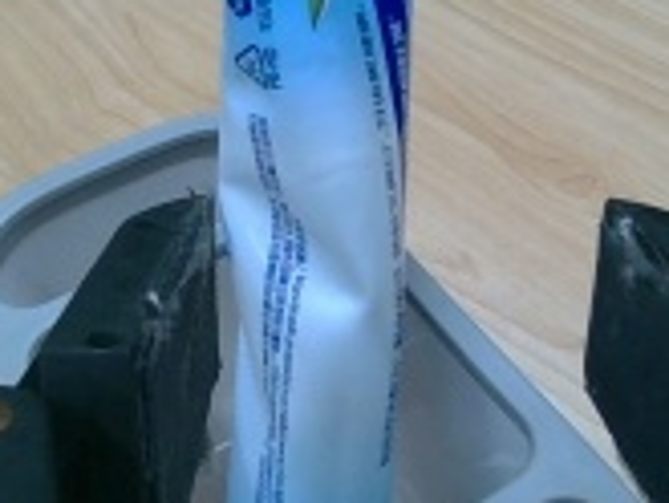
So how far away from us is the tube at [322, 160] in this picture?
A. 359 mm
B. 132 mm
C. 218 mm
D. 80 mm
B.
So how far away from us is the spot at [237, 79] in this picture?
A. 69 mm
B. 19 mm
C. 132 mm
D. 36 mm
C.
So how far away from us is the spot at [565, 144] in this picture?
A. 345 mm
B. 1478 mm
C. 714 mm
A.
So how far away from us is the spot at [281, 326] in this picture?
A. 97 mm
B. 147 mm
B.
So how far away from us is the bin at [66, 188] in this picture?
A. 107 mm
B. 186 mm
B.
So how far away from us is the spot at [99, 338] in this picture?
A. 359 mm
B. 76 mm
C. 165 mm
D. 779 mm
B.
